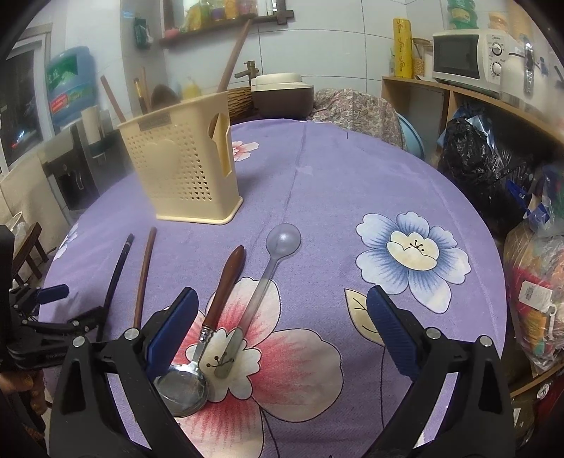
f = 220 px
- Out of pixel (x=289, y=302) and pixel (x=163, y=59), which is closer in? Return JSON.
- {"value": "pixel (x=289, y=302)"}
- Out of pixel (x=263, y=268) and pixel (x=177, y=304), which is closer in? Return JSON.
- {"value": "pixel (x=177, y=304)"}
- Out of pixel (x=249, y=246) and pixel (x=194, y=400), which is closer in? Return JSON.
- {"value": "pixel (x=194, y=400)"}
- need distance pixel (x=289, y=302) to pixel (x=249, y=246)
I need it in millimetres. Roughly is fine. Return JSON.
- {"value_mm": 83}
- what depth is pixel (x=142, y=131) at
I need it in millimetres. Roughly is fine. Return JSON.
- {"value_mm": 196}
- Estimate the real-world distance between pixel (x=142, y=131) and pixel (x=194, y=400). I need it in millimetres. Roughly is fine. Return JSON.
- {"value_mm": 269}
